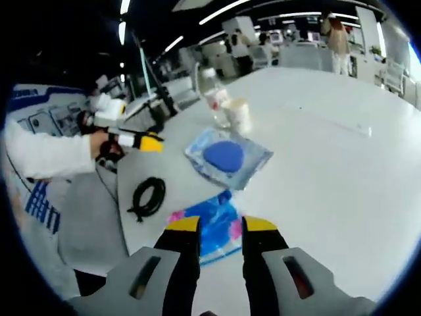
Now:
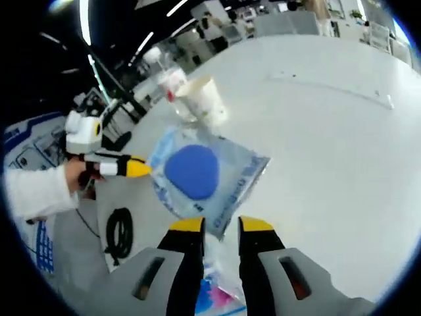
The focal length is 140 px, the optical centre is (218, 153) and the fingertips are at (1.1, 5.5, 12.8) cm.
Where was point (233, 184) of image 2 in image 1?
[252, 164]
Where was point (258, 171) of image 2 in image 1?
[267, 158]
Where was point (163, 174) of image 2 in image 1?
[201, 156]
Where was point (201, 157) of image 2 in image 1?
[232, 148]
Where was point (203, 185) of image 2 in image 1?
[232, 163]
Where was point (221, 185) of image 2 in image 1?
[244, 164]
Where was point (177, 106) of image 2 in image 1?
[216, 114]
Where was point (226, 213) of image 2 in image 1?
[246, 179]
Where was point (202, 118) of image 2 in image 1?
[236, 126]
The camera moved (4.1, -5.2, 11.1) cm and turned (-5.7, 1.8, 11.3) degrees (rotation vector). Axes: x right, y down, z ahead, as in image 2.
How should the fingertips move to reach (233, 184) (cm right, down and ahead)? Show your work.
In image 1: (252, 164)
Lens distortion: small
Without the rotation = (252, 164) rotated by (5.7, -1.8, -11.3) degrees = (248, 144)
Parallax in y = 144 - 184 = -40 px
Pixels from centre = 144 - 153 = -9 px
Depth = (focal length * move down - pixels from centre * move ahead) / parallax = (140 * (-5.2) - (-9) * 11.1) / (-40) = (-728 - (-99.9)) / (-40) = -628.1 / (-40) = 15.7 cm
Right of the camera = (x - centre x) * depth / focal length = (233 - 218) * 15.7 / 140 = 1.7 cm
Down from the camera = (y - centre y) * depth / focal length = (184 - 153) * 15.7 / 140 = 3.5 cm
Offset = (right, down, depth) - fingertips = (1.7, 3.5, 15.7) - (1.1, 5.5, 12.8) = (0.6, -2.0, 2.9) cm
Would closing now pinch that exact spot? no
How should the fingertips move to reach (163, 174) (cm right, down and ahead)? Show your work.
In image 1: (201, 156)
Lens distortion: too large to triangulate
Depth by eye ≈ 22.6 cm
Right of the camera ≈ -9.5 cm
Down from the camera ≈ 3.5 cm
Offset = (right, down, depth) - fingertips = (-9.5, 3.5, 22.6) - (1.1, 5.5, 12.8) = (-10.6, -2.0, 9.8) cm
Would closing now pinch that exact spot? no
